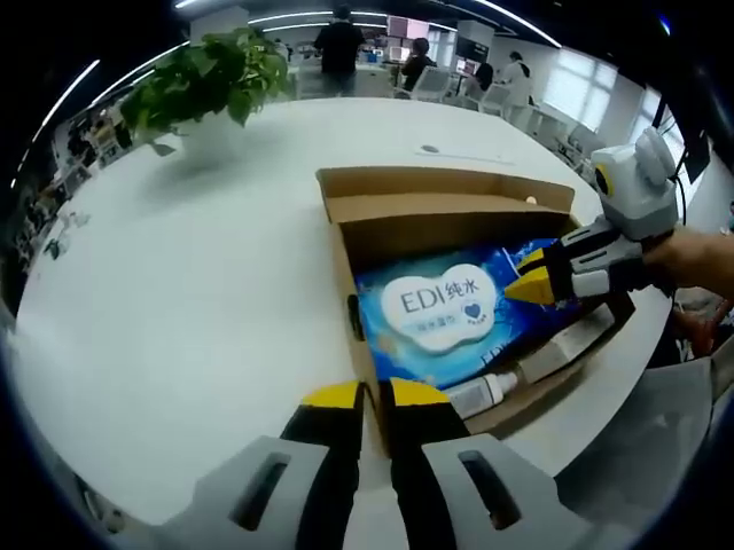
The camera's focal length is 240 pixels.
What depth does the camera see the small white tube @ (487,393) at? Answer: Around 155 millimeters.
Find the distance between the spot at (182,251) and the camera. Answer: Around 251 millimeters.
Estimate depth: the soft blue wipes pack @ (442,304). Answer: Around 198 millimeters.
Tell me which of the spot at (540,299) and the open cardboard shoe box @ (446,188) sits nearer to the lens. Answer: The spot at (540,299).
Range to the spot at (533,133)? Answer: Around 3396 millimeters.
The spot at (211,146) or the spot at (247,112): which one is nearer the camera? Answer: The spot at (247,112).
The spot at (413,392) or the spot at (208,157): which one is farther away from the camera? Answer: The spot at (208,157).
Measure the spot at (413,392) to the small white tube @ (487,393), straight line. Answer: Around 106 millimeters.
